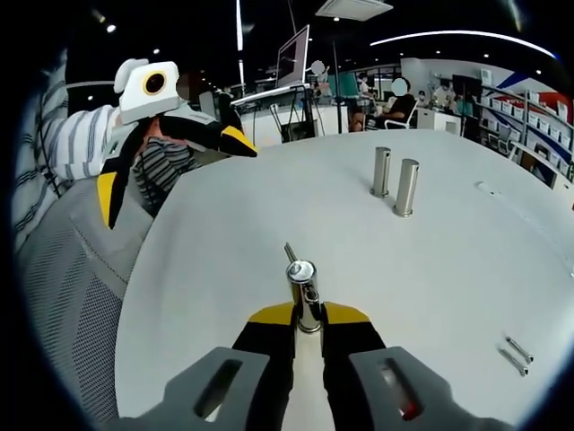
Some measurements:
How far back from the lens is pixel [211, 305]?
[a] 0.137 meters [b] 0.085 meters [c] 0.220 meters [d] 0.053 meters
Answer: a
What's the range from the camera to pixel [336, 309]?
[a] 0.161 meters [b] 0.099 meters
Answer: b
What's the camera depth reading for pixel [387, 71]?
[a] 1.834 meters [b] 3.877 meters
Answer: b
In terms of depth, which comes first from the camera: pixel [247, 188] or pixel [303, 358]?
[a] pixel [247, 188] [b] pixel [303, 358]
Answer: b
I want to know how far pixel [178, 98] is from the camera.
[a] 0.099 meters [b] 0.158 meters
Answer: b
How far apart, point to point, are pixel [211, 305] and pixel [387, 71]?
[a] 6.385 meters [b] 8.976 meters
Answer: a
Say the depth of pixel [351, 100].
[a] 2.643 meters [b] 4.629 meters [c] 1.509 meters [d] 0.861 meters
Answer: c
